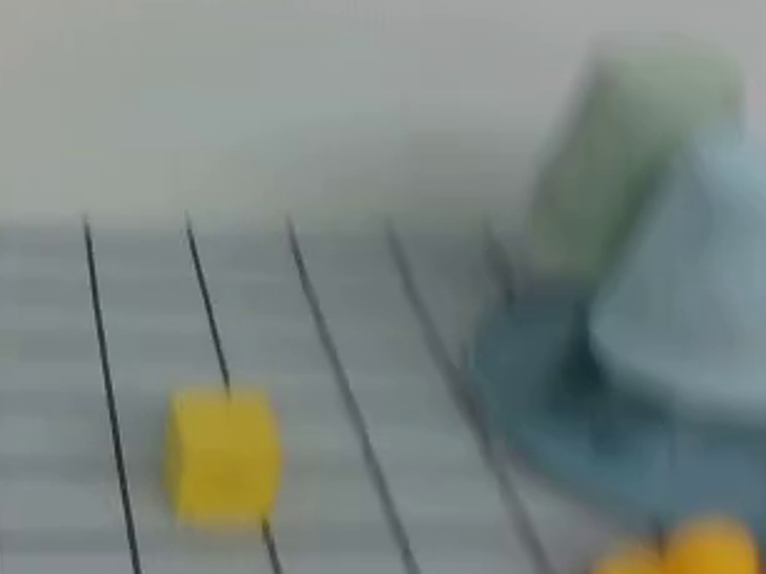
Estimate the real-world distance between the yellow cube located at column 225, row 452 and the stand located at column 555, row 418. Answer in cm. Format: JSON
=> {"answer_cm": 17.5}
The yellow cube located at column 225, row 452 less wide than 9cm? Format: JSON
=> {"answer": true}
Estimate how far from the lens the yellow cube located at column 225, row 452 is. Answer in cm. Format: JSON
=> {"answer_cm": 52.7}
